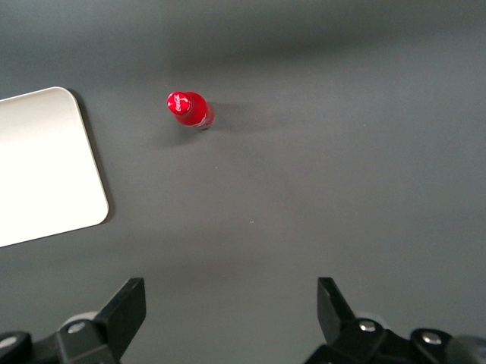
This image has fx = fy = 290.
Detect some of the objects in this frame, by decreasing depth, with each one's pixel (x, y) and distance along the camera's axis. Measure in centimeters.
white tray: [50, 182]; 55.6 cm
red bottle: [190, 108]; 39.1 cm

